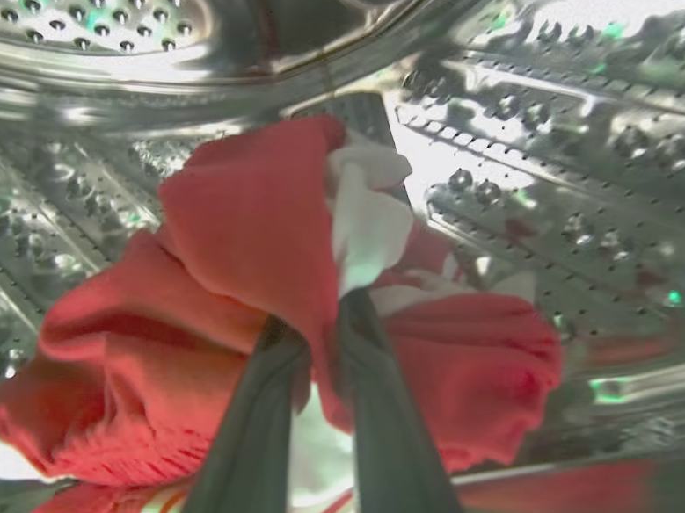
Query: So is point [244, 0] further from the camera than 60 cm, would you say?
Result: nope
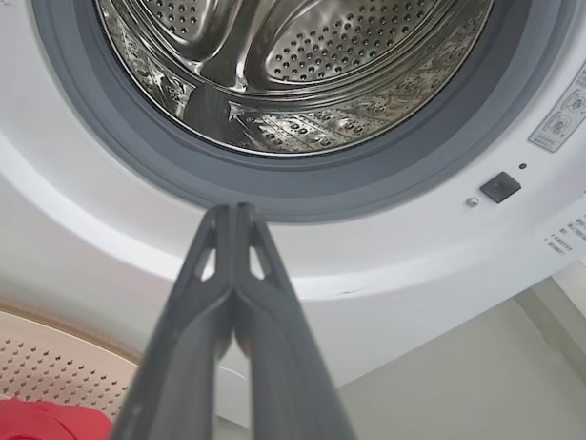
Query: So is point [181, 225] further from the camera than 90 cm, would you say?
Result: nope
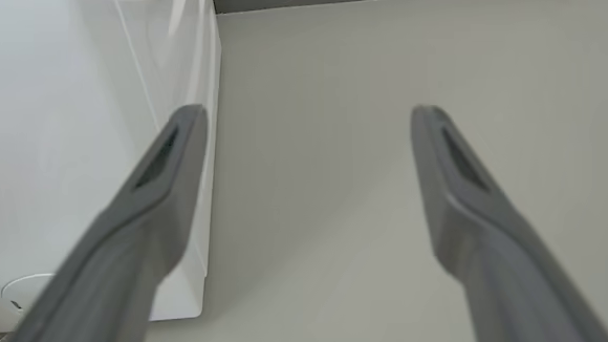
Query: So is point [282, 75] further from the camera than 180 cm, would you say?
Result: nope
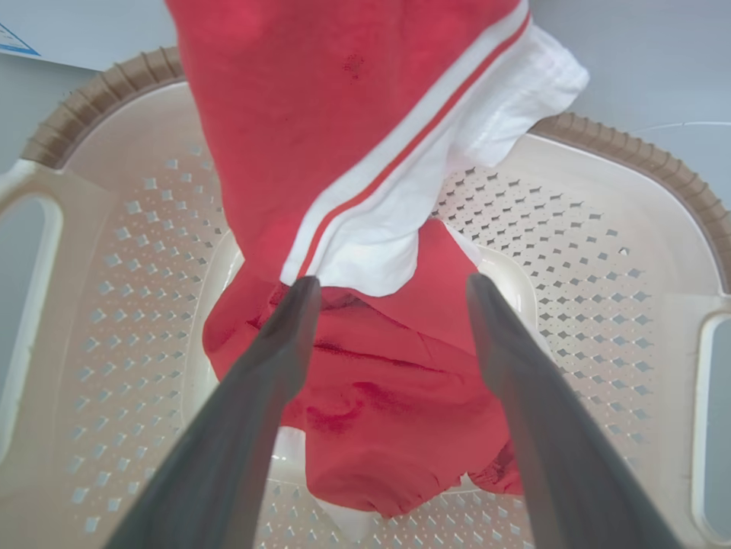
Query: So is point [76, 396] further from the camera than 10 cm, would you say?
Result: yep
